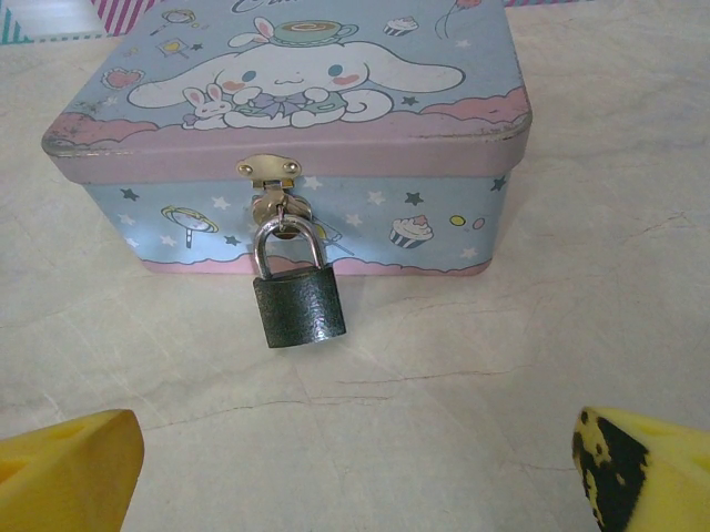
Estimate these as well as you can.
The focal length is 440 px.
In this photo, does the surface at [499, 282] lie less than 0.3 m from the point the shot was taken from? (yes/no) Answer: Yes
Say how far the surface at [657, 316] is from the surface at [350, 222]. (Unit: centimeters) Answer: Approx. 12.6 cm
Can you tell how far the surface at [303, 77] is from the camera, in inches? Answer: Approx. 6.5 in
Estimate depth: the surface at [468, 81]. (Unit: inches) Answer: Approx. 5.9 in
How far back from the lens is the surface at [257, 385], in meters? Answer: Approx. 0.171 m
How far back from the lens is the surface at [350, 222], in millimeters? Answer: Approx. 169 mm
